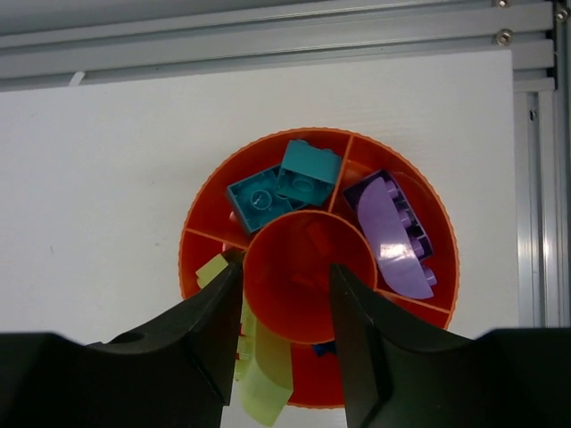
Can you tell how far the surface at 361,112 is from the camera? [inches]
10.7 in

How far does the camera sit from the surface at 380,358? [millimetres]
68 mm

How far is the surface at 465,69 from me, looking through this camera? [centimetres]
26.1 cm

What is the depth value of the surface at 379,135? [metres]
0.269 m

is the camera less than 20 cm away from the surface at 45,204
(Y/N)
N

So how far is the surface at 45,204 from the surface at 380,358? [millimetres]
339 mm

